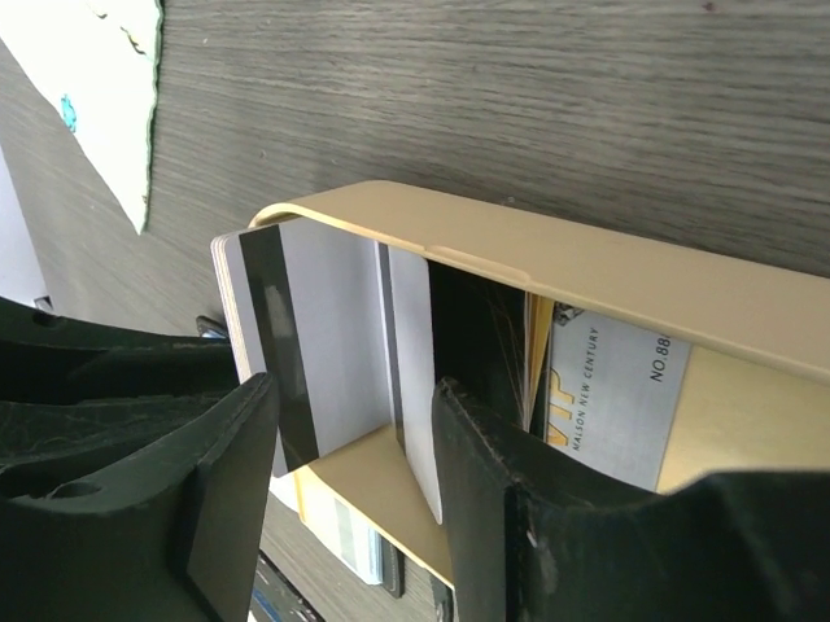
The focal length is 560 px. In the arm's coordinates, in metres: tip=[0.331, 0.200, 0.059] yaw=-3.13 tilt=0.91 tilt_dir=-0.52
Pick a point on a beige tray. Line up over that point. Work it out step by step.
Beige tray: pixel (799, 398)
Going straight down, the gripper lands at: (416, 353)
Offset right in the image ~ 0.085 m
Offset up in the image ~ 0.020 m (as if seen from straight overhead; perspective puts the point's pixel below the landing spot)
Image right, in the arm's axes = (cos(yaw), sin(yaw)) = (cos(-3.13), sin(-3.13)) = (-1.000, -0.012)
Image up, in the arm's axes = (-sin(yaw), cos(yaw)) = (0.012, -1.000)
Move = offset right * image right + offset up * image up = 0.085 * (-1.000, -0.012) + 0.020 * (0.012, -1.000) = (-0.085, -0.021) m
New position = tip + move = (0.331, 0.200) + (-0.085, -0.021) = (0.246, 0.179) m
Distance to move = sqrt((-0.085)**2 + (-0.021)**2) = 0.088 m
Lined up before moving (within 0.02 m)? 0.088 >= 0.02, so no
